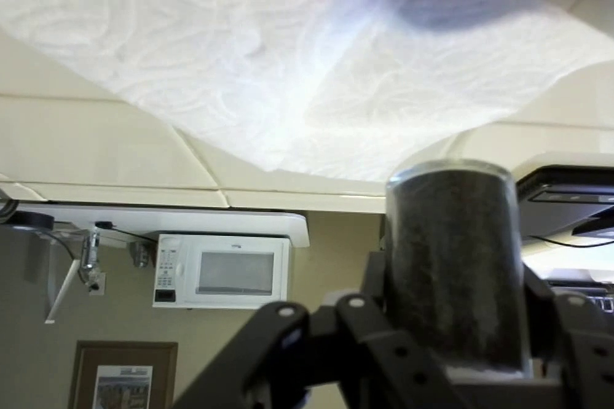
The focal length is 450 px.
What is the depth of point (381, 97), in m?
0.19
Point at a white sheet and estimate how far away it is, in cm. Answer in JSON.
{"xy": [238, 80], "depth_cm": 17.1}
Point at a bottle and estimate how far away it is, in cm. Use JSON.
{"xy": [458, 258], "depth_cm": 12.7}
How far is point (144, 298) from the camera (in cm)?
201.0
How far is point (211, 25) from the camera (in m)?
0.14
